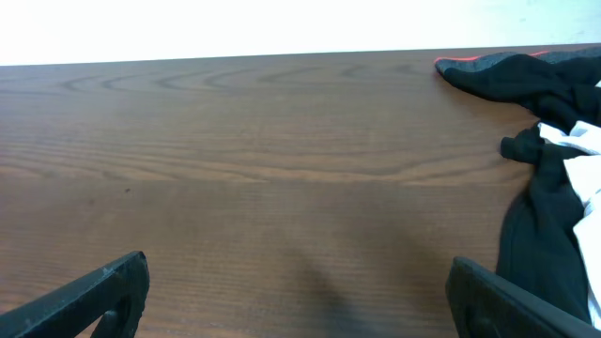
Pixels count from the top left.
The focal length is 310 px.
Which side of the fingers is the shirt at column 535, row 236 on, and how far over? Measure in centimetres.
19 centimetres to the right
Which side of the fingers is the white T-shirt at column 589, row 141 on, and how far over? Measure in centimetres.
27 centimetres to the right
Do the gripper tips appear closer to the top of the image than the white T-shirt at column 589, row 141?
no
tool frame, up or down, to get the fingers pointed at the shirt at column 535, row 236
down
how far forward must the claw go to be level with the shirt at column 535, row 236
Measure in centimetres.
approximately 12 centimetres
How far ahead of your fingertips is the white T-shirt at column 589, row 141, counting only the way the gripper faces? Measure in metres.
approximately 0.20 metres
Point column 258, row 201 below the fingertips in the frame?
no
